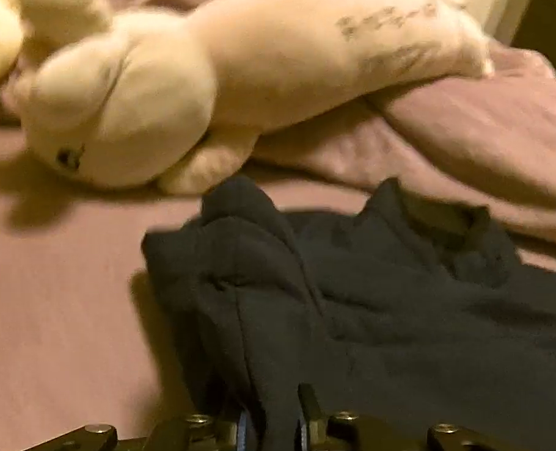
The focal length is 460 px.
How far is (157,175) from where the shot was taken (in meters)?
0.417

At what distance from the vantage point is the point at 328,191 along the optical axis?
505 mm

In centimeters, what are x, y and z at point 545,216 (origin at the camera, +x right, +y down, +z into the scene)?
(33.0, -2.0, 49.7)

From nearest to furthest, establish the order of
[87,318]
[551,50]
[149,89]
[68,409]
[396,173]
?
1. [68,409]
2. [87,318]
3. [149,89]
4. [396,173]
5. [551,50]

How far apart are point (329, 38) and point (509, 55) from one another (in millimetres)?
505

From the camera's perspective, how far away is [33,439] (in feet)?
0.648

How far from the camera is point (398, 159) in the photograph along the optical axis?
50.6cm

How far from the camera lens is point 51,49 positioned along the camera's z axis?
1.090 feet

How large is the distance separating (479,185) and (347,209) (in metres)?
0.168

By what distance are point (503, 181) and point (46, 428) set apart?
1.676 feet

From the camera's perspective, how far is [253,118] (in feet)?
1.458

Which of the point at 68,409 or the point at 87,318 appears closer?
the point at 68,409

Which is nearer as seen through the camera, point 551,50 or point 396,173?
point 396,173

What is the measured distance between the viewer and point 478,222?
0.471 metres

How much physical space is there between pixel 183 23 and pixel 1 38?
21.1 cm

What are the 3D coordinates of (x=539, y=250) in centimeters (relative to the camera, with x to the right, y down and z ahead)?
(33.7, 2.2, 52.1)

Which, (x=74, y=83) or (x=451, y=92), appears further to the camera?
(x=451, y=92)

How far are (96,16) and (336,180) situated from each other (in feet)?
1.016

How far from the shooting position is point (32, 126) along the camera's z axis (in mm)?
358

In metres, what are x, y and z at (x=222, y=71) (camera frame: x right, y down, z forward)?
(-0.049, -0.141, 0.398)

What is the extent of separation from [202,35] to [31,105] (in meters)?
0.168

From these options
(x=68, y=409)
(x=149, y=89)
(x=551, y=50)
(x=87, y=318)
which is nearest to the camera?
(x=68, y=409)

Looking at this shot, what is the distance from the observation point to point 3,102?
0.440 metres
